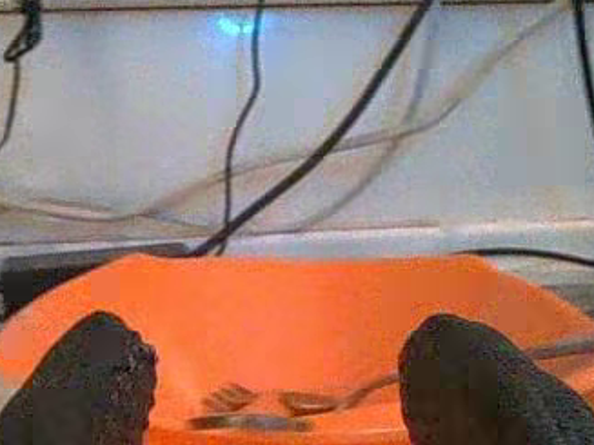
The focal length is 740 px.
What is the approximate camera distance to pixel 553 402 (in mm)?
76

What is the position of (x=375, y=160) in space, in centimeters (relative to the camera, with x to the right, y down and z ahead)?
(5.6, -4.3, 56.0)

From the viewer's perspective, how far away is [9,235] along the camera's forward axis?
51.6 cm

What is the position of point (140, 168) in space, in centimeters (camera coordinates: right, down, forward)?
(-11.5, -3.9, 53.6)

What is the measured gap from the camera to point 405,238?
0.572m

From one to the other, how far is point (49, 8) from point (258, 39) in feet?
0.481

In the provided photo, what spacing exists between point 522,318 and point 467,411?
0.665 feet

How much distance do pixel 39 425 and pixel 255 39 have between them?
485mm

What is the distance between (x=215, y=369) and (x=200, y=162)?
0.868ft

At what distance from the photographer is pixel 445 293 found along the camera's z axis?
12.34 inches

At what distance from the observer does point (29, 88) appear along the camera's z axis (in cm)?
51.3

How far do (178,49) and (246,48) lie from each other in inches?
1.88

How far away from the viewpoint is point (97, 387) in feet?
0.259

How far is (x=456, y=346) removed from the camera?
0.305 ft

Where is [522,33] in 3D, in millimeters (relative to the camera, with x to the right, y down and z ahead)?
(160, -133, 565)

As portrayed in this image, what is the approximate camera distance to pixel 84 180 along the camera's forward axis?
0.530 meters

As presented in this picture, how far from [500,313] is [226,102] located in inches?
12.06

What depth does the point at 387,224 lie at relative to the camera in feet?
1.898
